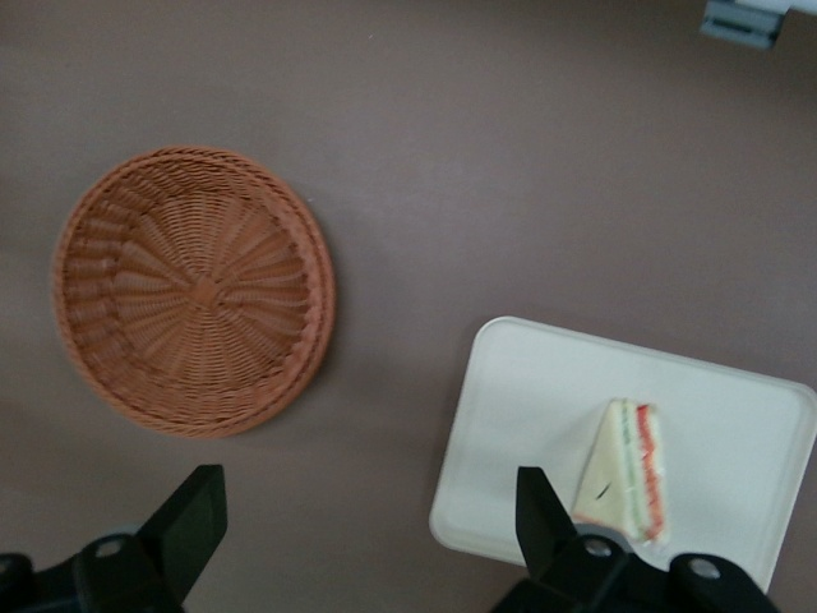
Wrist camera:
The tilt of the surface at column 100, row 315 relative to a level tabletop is 54 degrees.
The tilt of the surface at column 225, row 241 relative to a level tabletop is 0 degrees.
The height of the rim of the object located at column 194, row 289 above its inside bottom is 4.5 cm.
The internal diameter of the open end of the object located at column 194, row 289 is 27.2 cm.
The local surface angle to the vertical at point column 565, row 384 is 90 degrees.
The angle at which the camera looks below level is 85 degrees.
